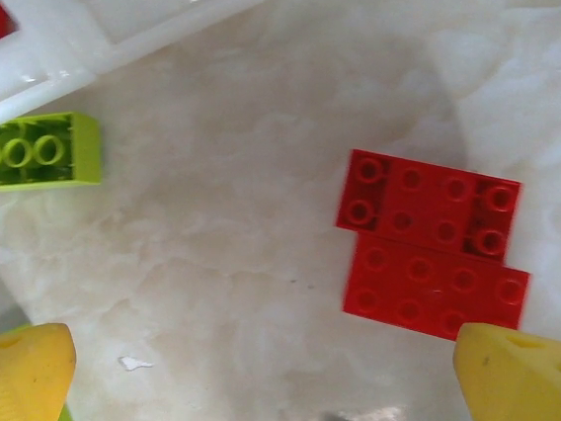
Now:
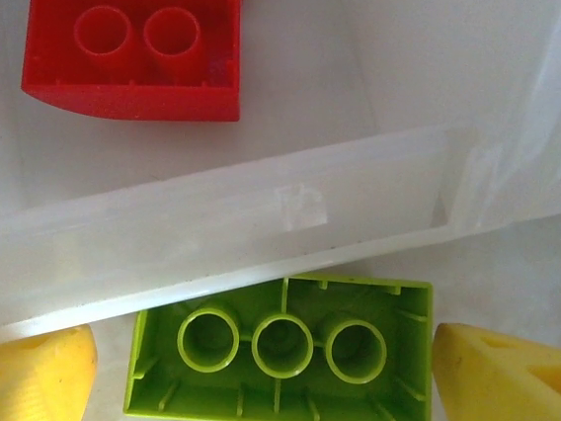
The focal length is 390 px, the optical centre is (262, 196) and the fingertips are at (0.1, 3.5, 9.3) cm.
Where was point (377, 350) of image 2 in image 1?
[59, 148]
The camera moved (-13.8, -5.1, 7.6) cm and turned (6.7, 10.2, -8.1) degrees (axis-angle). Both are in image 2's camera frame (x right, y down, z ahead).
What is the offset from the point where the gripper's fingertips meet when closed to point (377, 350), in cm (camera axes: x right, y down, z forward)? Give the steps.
Same point in image 1: (59, 148)
Lens distortion: small
Corrected for the turn = (59, 148) rotated by (-6.7, -10.2, 8.1) degrees = (-29, 155)
Disparity in x = -29 - 377 = -406 px
Pixels from centre = -29 - 262 = -291 px
Depth = (focal length · move right - pixels from centre · move ahead) / disparity = (390 · (-13.8) - (-291) · 7.6) / (-406) = (-5382 - (-2211.6)) / (-406) = -3170.4 / (-406) = 7.8 cm
Right of the camera = (x - centre x) · depth / focal length = (377 - 262) · 7.8 / 390 = 2.3 cm
Down from the camera = (y - centre y) · depth / focal length = (350 - 196) · 7.8 / 390 = 3.1 cm
From the fingertips = (right, down, depth) - fingertips = (2.3, 3.1, 7.8) - (0.1, 3.5, 9.3) = (2.2, -0.4, -1.5) cm
Would closing now pinch that exact spot? maybe
